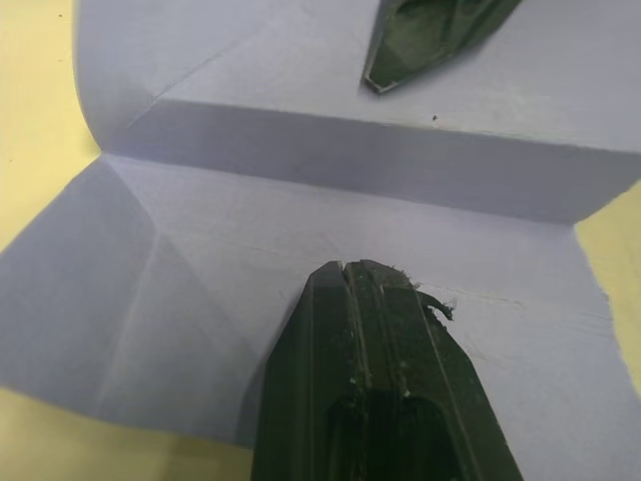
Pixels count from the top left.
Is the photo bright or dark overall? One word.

Bright

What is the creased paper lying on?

The creased paper is lying on a yellow surface.

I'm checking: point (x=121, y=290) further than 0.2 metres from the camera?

no

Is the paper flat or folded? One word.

Folded

